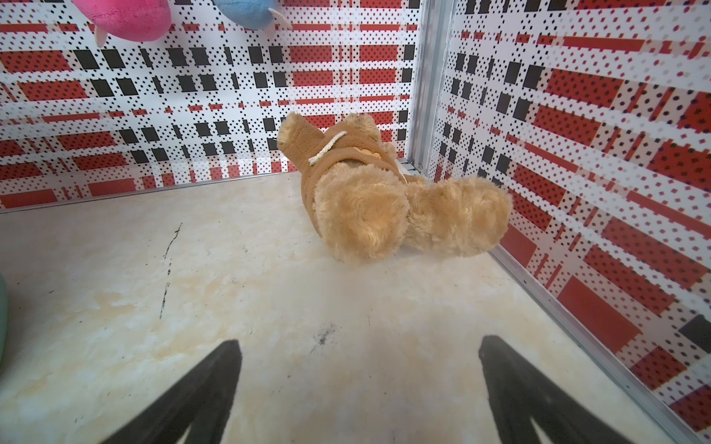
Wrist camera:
In camera coordinates, the brown teddy bear at (384,191) has a depth of 164 millimetres.
The vertical component of the brown teddy bear at (384,191)'s offset from the gripper axis, in the wrist image, is 29 millimetres up.
The left/right gap between the gripper fingers and the brown teddy bear at (384,191) measures 16 millimetres right.
